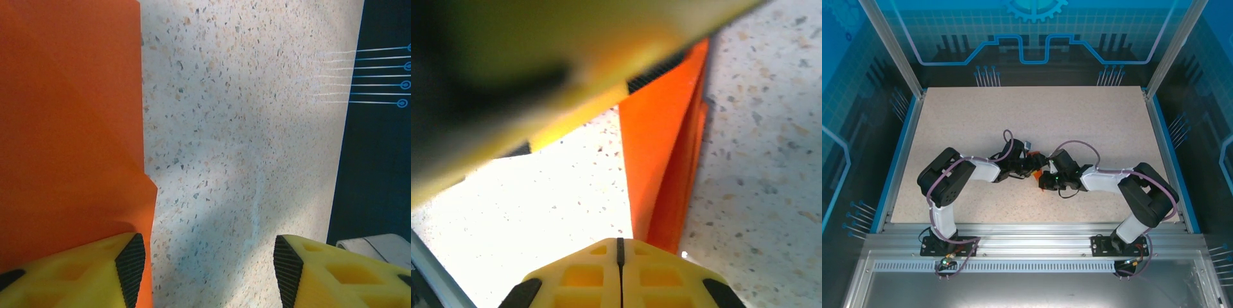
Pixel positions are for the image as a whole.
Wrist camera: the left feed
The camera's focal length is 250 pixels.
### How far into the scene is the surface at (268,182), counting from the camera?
approximately 0.213 m

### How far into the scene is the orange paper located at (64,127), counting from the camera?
approximately 0.071 m

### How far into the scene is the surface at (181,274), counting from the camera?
approximately 0.132 m

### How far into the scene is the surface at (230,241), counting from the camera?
approximately 0.172 m

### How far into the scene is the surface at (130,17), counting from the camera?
approximately 0.085 m

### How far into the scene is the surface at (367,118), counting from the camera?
approximately 0.551 m

